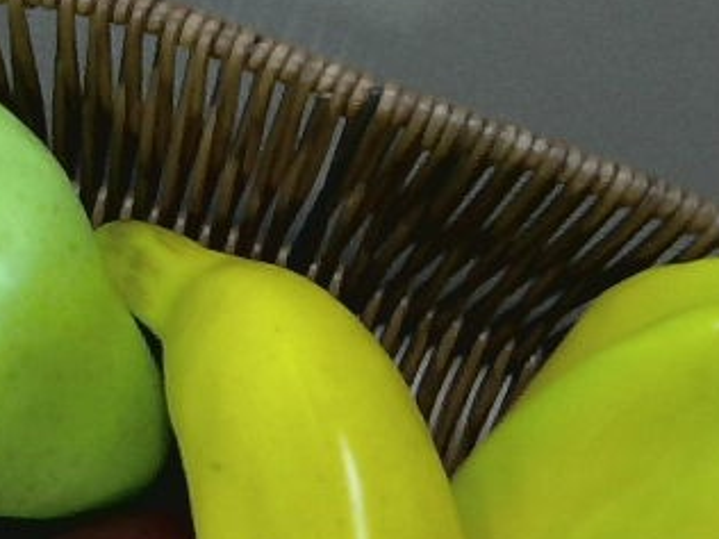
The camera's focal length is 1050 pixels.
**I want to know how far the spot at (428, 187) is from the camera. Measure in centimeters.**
19.4 centimeters

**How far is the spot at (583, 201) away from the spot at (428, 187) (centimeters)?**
2.7 centimeters

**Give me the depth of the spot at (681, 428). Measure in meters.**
0.160 meters

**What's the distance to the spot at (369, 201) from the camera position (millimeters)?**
201 millimeters

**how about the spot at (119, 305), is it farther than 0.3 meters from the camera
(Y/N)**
N

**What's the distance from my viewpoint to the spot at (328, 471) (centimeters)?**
14.0 centimeters

